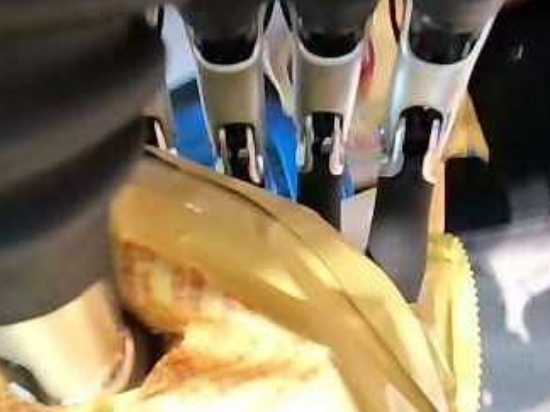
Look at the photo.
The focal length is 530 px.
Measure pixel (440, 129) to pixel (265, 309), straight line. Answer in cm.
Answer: Roughly 6.9 cm.
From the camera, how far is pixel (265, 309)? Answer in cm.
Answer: About 9.6 cm from the camera.
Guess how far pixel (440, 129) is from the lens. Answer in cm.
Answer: Close to 13.7 cm.
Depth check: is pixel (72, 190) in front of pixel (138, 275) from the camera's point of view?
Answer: yes
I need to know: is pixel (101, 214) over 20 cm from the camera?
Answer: no
